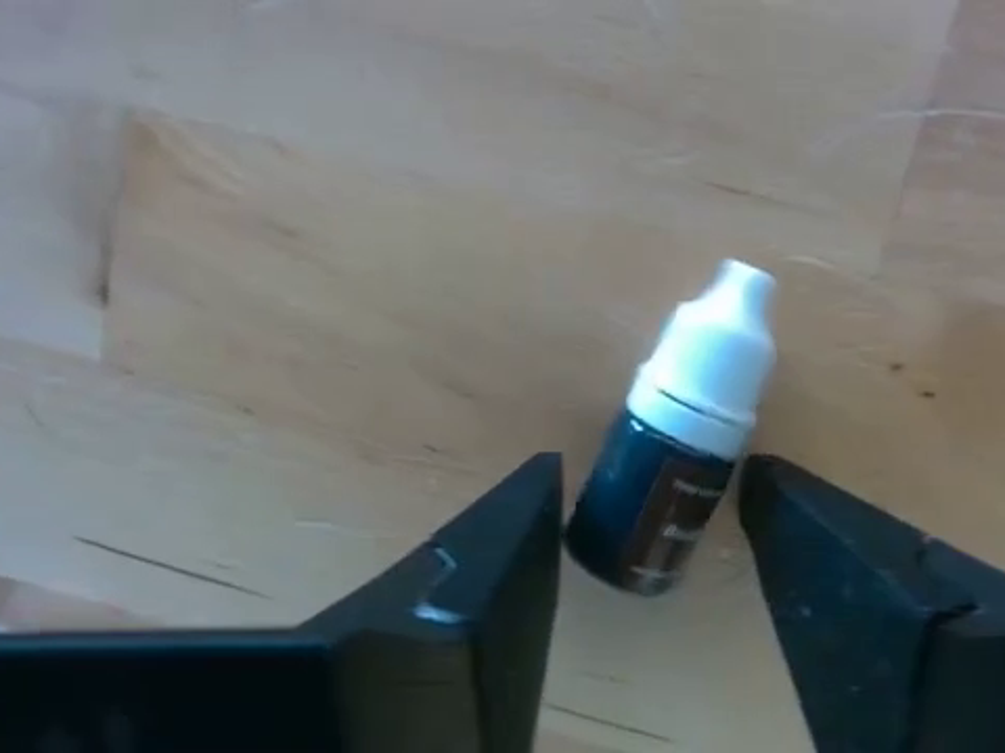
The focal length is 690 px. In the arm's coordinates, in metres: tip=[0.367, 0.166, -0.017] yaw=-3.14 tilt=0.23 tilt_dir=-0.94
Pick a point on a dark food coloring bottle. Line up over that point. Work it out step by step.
Dark food coloring bottle: at (660, 492)
Going straight down, the gripper lands at: (673, 490)
Error right in the image ≈ -0.001 m
Error up in the image ≈ 0.008 m
Image right, in the arm's axes = (cos(yaw), sin(yaw)) = (cos(-3.14), sin(-3.14)) = (-1.000, -0.002)
Image up, in the arm's axes = (-sin(yaw), cos(yaw)) = (0.002, -1.000)
Move = error right · image right + error up · image up = -0.001 · (-1.000, -0.002) + 0.008 · (0.002, -1.000) = (0.001, -0.008) m
Target = tip + move = (0.367, 0.166) + (0.001, -0.008) = (0.368, 0.158) m
Length of the move = √(0.001² + (-0.008)²) = 0.008 m
Already lined up (within 0.02 m)? 0.008 < 0.02, so yes
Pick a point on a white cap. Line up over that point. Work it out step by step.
White cap: at (715, 344)
Going straight down, the gripper lands at: (673, 490)
Error right in the image ≈ 0.005 m
Error up in the image ≈ 0.027 m
Image right, in the arm's axes = (cos(yaw), sin(yaw)) = (cos(-3.14), sin(-3.14)) = (-1.000, -0.002)
Image up, in the arm's axes = (-sin(yaw), cos(yaw)) = (0.002, -1.000)
Move = error right · image right + error up · image up = 0.005 · (-1.000, -0.002) + 0.027 · (0.002, -1.000) = (-0.005, -0.027) m
Target = tip + move = (0.367, 0.166) + (-0.005, -0.027) = (0.362, 0.139) m
Length of the move = √((-0.005)² + (-0.027)²) = 0.027 m
Already lined up (within 0.02 m)? 0.027 ≥ 0.02, so no
